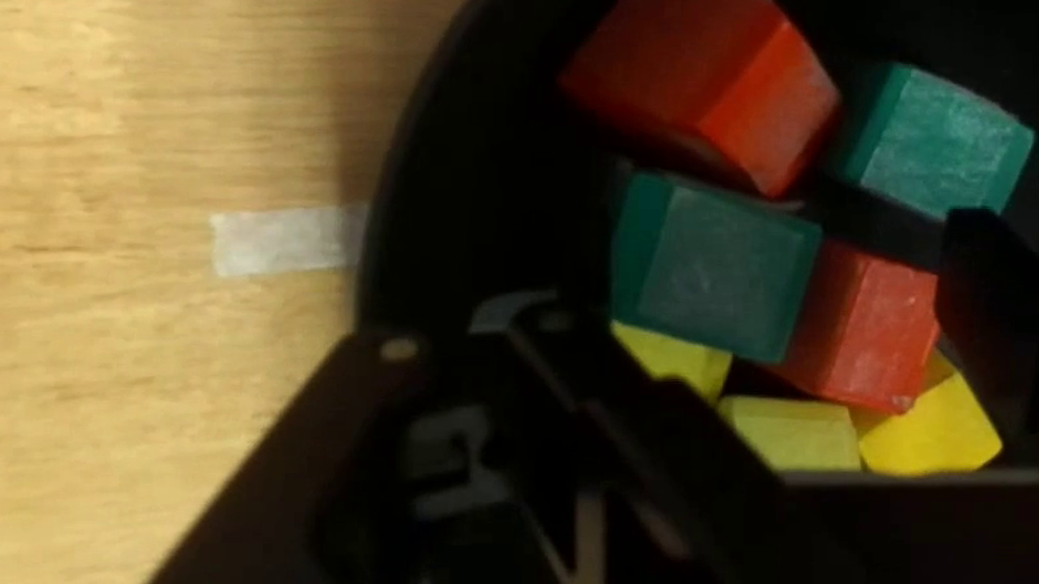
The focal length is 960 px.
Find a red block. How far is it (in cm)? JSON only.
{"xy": [878, 333], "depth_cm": 17.3}
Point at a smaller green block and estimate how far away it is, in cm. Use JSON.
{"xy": [949, 145], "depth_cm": 17.5}
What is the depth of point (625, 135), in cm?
17.8
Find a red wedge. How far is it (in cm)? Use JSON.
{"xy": [684, 35], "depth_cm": 16.3}
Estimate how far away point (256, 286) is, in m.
0.198
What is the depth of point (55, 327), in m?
0.191
